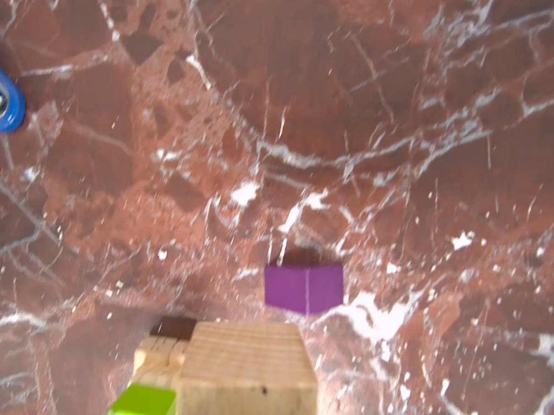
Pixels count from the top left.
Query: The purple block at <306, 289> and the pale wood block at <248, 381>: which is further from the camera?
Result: The purple block
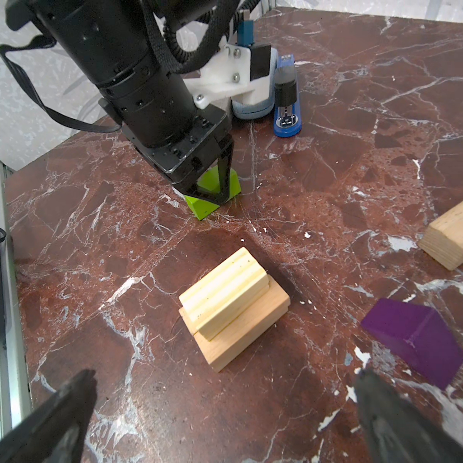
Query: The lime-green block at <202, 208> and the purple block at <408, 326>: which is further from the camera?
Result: The lime-green block
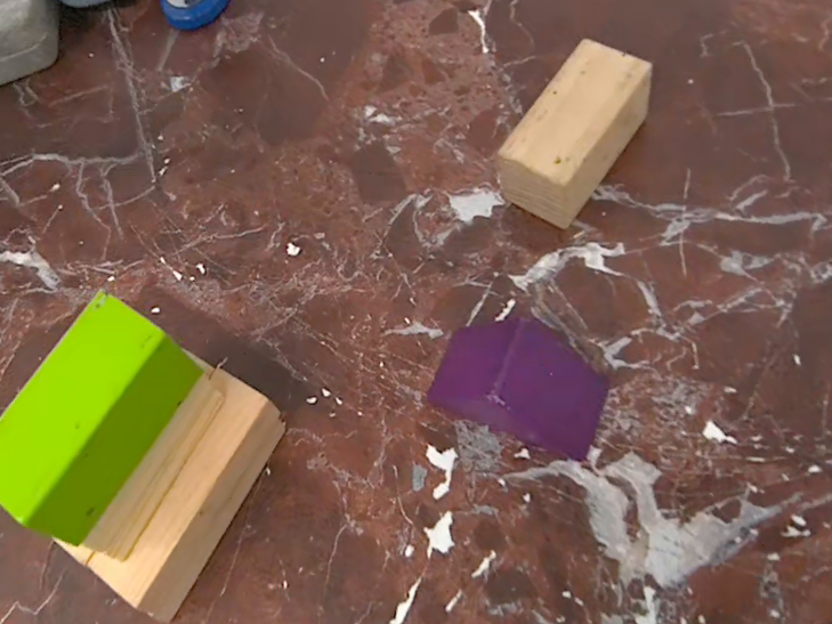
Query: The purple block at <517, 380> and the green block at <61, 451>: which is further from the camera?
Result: The purple block
